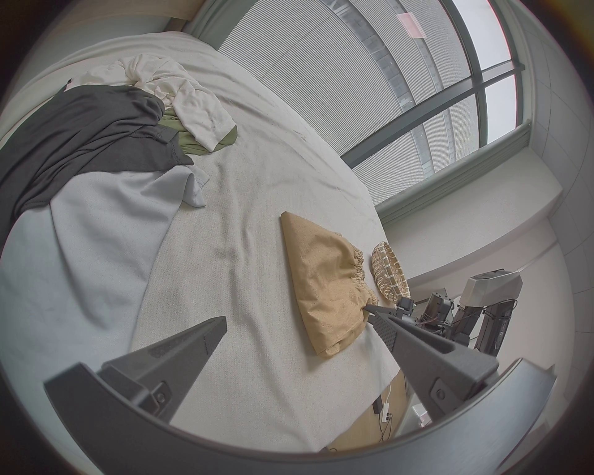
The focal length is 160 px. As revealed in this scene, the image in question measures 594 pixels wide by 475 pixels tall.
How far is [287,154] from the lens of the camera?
0.46 m

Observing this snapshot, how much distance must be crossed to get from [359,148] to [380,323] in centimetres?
154.5

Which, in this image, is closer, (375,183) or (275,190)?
(275,190)

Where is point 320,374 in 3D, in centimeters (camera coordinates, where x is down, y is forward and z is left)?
(23.0, 21.7, -4.1)

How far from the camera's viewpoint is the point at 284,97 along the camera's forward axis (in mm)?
896

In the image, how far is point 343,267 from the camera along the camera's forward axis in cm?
35.0

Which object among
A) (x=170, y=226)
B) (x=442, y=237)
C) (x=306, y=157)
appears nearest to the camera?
(x=170, y=226)

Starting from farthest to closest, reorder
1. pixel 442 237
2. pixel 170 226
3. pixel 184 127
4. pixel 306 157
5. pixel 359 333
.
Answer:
pixel 442 237
pixel 306 157
pixel 359 333
pixel 184 127
pixel 170 226

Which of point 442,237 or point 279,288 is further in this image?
point 442,237

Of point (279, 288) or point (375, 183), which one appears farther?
point (375, 183)

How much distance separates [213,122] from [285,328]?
0.38 m

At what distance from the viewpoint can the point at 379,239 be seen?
90.3 cm

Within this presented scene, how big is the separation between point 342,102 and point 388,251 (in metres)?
1.12

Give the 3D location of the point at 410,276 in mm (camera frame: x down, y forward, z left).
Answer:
(460, 1619, -1351)

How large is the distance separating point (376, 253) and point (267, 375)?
1.776 feet

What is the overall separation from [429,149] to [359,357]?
71.35 inches

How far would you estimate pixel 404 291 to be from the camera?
606 mm

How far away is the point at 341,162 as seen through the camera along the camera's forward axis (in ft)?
3.58

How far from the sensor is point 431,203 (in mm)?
1563

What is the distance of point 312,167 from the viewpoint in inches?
21.91

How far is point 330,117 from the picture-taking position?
1.06 meters

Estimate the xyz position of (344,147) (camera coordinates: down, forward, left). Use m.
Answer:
(-0.810, 1.297, -0.437)

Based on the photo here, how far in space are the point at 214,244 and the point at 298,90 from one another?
1.24m
